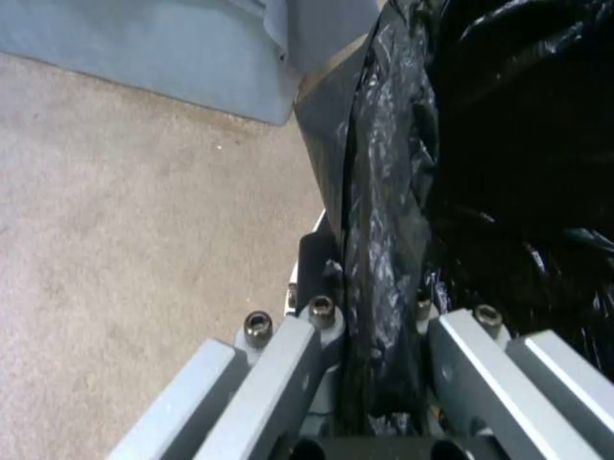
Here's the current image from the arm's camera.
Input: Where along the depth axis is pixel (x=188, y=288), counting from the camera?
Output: Close to 43.0 centimetres.
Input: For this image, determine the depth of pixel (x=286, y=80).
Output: The camera is 45.8 centimetres from pixel (x=286, y=80).
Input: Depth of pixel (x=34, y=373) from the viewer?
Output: Roughly 39.3 centimetres.
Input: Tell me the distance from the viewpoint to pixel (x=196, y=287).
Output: Around 42.9 centimetres.
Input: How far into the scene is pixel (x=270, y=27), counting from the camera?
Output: Depth: 36.1 centimetres.
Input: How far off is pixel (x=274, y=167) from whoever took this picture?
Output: The camera is 50.2 centimetres from pixel (x=274, y=167).
